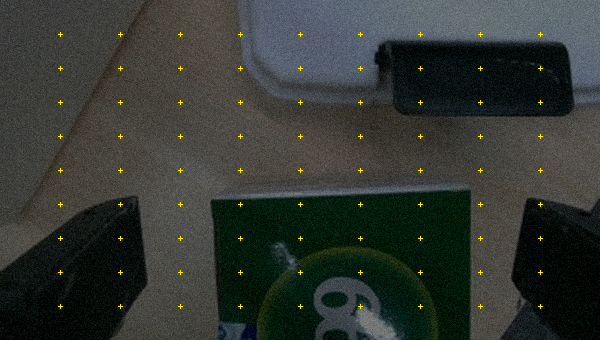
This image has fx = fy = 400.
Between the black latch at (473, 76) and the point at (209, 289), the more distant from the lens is the point at (209, 289).
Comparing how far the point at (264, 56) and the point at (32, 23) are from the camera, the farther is the point at (264, 56).
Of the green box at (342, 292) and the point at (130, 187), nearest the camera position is the green box at (342, 292).
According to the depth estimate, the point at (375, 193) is 0.116 meters from the camera.
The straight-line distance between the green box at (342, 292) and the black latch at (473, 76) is 0.093 meters.
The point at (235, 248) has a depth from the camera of 0.117 meters.
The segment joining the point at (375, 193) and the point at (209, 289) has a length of 0.117 meters.
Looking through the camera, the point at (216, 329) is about 0.197 meters away.
